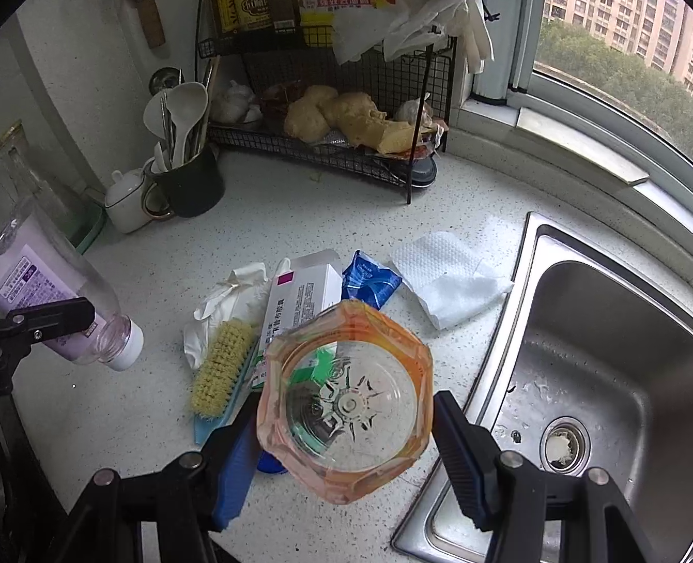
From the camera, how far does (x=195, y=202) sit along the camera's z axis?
38.8 centimetres

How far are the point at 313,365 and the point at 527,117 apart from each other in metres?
0.47

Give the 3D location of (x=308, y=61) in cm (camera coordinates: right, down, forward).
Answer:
(-5.6, -32.5, 37.7)

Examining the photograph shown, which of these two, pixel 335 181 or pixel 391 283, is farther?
pixel 335 181

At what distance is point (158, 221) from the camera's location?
0.41 m

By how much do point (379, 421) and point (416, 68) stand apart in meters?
0.43

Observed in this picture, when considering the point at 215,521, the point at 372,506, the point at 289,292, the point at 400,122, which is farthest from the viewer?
the point at 400,122

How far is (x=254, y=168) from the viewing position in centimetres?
45.3

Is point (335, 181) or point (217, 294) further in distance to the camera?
point (335, 181)

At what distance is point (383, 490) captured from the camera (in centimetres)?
20.9

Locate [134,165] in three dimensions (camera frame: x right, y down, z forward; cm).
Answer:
(-35.4, -20.6, 41.6)

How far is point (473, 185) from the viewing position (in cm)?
40.0

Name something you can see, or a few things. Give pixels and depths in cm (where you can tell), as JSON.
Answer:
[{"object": "sink", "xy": [622, 356]}, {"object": "purple-labelled bottle", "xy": [54, 295]}, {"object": "crumpled white glove", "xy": [224, 299], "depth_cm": 27.7}, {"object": "orange bottle", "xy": [346, 409], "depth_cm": 8.8}, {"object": "blue wrapper", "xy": [369, 278], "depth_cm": 30.2}, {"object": "white box", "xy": [304, 289], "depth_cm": 26.0}]

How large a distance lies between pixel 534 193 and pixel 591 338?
0.25 meters

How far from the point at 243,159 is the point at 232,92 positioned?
12.5 cm

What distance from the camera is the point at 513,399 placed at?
41.4cm

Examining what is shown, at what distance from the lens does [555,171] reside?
0.36 meters

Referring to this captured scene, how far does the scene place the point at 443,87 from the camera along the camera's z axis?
358 mm
